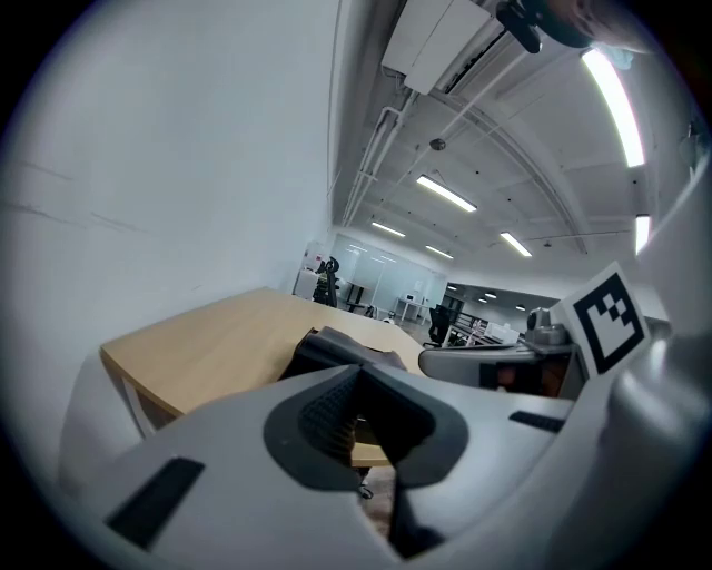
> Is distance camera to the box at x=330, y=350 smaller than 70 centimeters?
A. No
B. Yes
B
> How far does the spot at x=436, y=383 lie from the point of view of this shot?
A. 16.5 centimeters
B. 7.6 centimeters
B
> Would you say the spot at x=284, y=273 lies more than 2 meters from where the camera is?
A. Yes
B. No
B
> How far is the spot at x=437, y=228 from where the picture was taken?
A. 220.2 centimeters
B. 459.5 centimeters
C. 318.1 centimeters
B
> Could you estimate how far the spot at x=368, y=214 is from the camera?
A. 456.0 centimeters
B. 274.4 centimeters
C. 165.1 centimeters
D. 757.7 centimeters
A
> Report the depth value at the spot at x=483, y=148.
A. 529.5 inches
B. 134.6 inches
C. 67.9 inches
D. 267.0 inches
C
